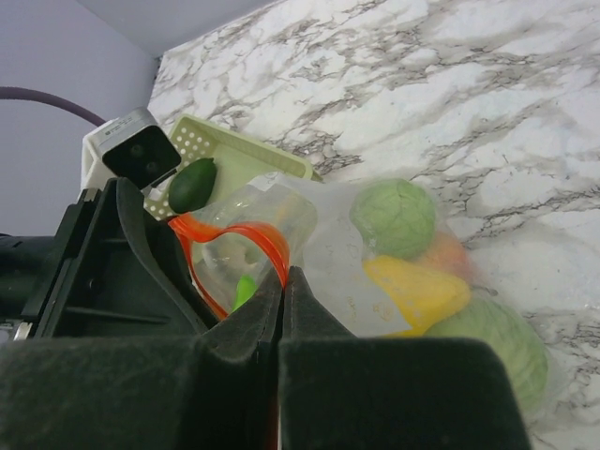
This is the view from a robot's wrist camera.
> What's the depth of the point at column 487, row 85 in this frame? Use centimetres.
39.9 cm
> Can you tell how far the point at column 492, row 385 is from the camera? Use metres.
0.031 m
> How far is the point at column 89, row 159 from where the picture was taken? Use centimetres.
23.3 cm
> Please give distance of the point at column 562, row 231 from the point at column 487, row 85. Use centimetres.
17.7 cm
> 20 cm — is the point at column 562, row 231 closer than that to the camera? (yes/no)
no
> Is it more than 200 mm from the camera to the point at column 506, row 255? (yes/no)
yes
